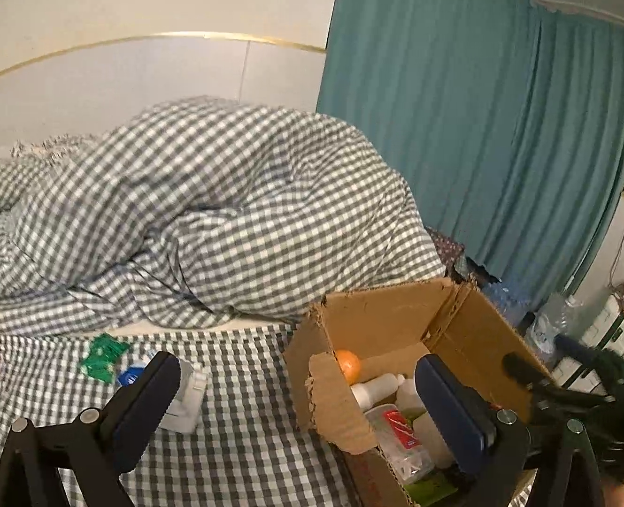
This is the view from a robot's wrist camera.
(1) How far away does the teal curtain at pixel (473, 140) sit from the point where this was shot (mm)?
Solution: 1598
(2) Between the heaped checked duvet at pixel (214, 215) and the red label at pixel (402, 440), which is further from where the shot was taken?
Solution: heaped checked duvet
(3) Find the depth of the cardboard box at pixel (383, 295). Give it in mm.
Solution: 361
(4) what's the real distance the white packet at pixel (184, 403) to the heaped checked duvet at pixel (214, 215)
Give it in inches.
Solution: 10.2
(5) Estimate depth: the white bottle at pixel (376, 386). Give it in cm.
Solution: 35.2
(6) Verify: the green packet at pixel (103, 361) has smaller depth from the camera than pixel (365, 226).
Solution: yes
